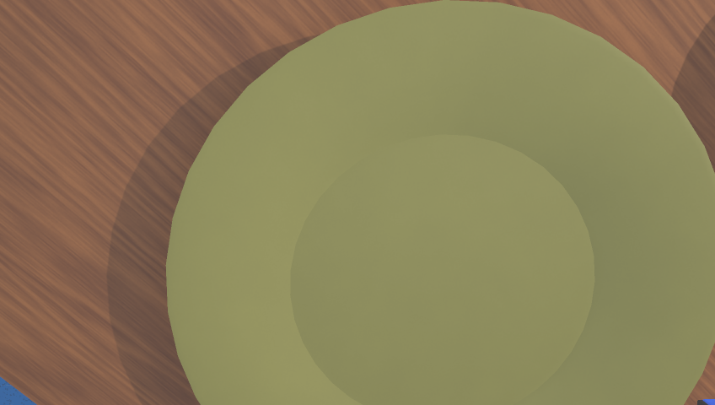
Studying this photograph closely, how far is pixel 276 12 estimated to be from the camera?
0.636 ft

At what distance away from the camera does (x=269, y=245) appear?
20.5cm

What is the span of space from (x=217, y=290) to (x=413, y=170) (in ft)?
0.33

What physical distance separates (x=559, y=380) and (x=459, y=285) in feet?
0.23

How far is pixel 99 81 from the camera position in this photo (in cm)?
19.9

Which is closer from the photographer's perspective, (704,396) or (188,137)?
(188,137)

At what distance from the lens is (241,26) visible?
19.5 centimetres

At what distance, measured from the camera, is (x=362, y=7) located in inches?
7.62

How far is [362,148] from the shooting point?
0.20m

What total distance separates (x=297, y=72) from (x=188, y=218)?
0.07 meters

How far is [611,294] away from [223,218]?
177 mm

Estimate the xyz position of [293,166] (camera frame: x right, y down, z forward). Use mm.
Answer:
(-27, -15, 197)

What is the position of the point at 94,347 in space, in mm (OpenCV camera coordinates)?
(-126, 69, 223)

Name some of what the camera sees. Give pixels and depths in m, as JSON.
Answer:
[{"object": "plate", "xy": [447, 223], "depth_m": 0.207}]

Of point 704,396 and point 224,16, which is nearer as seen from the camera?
point 224,16

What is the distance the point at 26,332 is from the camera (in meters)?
0.22

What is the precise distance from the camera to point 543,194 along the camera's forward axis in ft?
0.67
